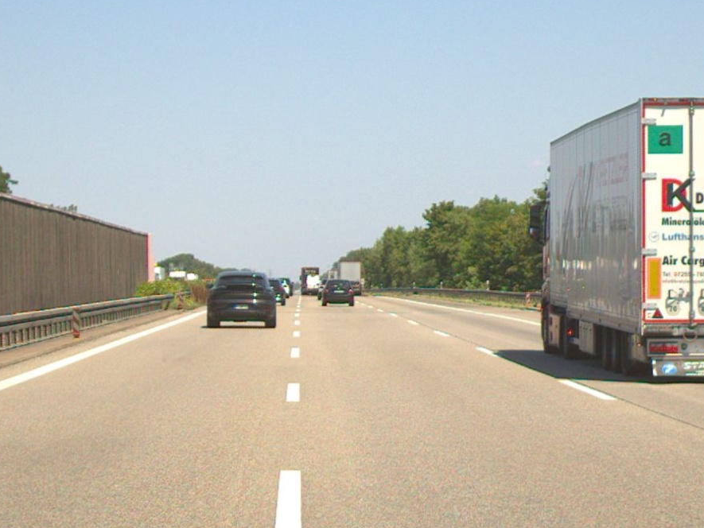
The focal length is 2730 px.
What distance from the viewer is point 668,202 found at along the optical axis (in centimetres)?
3713

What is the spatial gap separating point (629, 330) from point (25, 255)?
23.5 metres

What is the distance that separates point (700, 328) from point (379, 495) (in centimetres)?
1908

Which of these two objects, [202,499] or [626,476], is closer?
[202,499]

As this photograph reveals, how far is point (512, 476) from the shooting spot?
19.9 metres

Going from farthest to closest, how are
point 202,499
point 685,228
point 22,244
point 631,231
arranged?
1. point 22,244
2. point 631,231
3. point 685,228
4. point 202,499

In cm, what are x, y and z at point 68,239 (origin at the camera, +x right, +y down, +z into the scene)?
(-766, -65, 7364)

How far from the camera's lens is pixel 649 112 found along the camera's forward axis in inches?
1562

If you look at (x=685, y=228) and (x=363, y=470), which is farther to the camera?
(x=685, y=228)

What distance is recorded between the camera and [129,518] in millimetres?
16459

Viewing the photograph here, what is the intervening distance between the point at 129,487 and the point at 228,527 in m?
3.03

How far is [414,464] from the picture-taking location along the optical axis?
2097 centimetres

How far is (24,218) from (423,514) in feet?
153

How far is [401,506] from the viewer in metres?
17.4

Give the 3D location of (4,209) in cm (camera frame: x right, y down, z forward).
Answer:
(-756, -117, 5936)

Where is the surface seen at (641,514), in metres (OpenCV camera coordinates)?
(1.78, 1.53, 16.76)

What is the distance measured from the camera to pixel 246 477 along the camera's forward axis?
19.7m

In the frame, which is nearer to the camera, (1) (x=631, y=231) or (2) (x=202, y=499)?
(2) (x=202, y=499)

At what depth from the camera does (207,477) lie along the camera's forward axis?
19756 mm

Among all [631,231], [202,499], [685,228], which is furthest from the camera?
[631,231]

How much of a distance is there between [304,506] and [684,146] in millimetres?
19993

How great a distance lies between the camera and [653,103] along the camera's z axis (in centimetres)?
3936

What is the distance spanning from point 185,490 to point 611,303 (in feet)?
88.5
